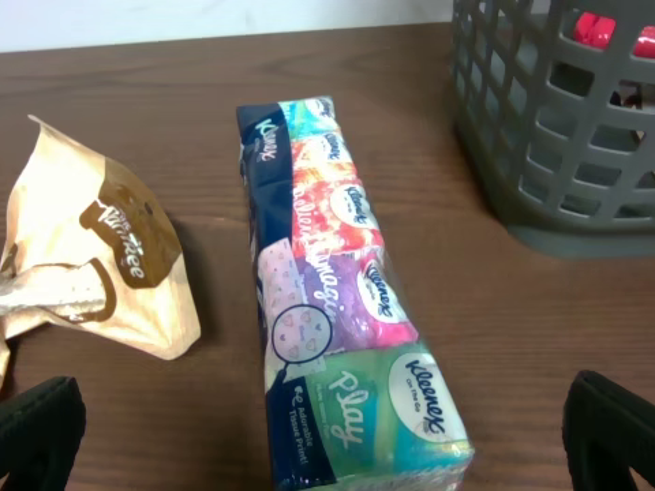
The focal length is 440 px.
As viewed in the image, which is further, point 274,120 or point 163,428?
point 274,120

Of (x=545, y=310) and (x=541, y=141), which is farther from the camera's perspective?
(x=545, y=310)

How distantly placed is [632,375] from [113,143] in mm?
425

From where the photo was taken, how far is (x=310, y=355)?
18.2 cm

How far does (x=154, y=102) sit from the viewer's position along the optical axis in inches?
17.75

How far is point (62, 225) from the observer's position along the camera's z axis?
234mm

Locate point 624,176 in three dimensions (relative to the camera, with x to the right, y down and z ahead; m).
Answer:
(0.149, -0.035, 0.234)

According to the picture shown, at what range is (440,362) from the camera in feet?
0.818

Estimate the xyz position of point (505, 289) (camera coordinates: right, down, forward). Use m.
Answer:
(0.110, 0.028, 0.284)

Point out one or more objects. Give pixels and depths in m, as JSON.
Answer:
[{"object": "Kleenex tissue pack", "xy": [345, 295], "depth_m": 0.201}]

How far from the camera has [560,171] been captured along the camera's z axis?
24.3 cm

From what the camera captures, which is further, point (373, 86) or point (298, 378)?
point (373, 86)

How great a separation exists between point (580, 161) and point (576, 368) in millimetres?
110

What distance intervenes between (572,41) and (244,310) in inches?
8.49

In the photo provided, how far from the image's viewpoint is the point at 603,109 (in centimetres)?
20.8

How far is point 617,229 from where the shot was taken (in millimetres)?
277

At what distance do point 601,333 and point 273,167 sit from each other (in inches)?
8.34

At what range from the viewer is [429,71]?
48.8 cm
